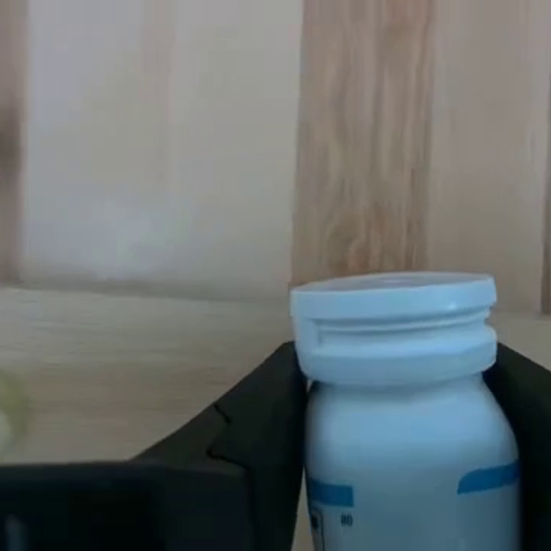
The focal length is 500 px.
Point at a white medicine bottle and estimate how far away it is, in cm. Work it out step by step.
Pixel: (400, 444)
Endpoints: (307, 424), (499, 407)
Size in pixels = √((499 - 307)² + (424 - 407)²) = 193 px
Physical size ≈ 3.3 cm
Depth = focal length · physical size / size in pixels = 500 · 3.3 / 193 = 8.5 cm
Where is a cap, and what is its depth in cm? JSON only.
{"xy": [395, 332], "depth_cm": 8.4}
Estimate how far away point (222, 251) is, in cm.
16.8
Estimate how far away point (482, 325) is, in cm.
8.9
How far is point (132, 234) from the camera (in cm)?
16.5
